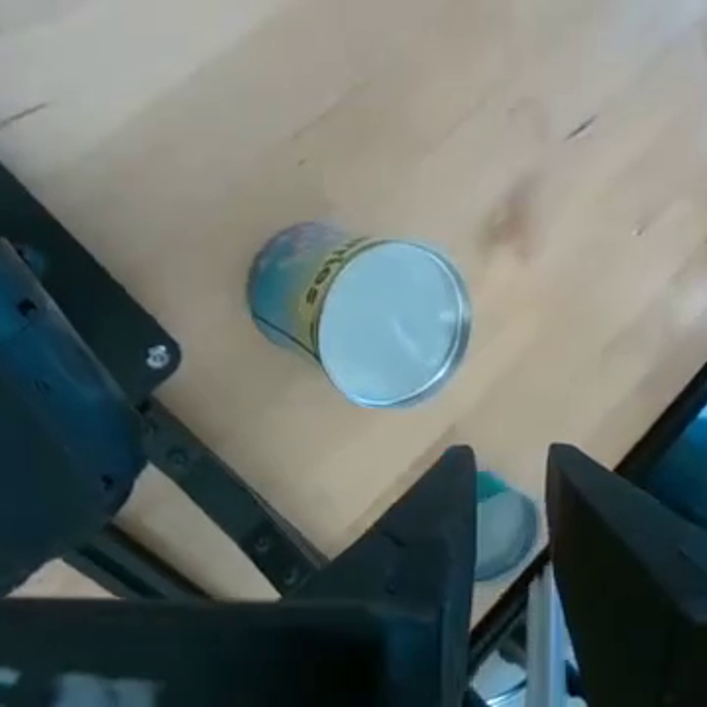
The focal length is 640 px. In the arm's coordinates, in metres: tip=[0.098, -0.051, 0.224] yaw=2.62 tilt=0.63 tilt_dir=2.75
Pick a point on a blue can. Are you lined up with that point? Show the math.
Blue can: at (383, 317)
Going straight down, the gripper lands at: (175, 293)
Gap right in the image ≈ 0.054 m
Gap up in the image ≈ -0.002 m
Image right, in the arm's axes = (cos(yaw), sin(yaw)) = (cos(2.62), sin(2.62)) = (-0.867, 0.498)
Image up, in the arm's axes = (-sin(yaw), cos(yaw)) = (-0.498, -0.867)
Move = gap right × image right + gap up × image up = 0.054 × (-0.867, 0.498) + (-0.002) × (-0.498, -0.867) = (-0.046, 0.029) m
Target = tip + move = (0.098, -0.051) + (-0.046, 0.029) = (0.052, -0.022) m
Length of the move = √((-0.046)² + 0.029²) = 0.054 m
Lined up (within 0.02 m)? 0.054 ≥ 0.02, so no
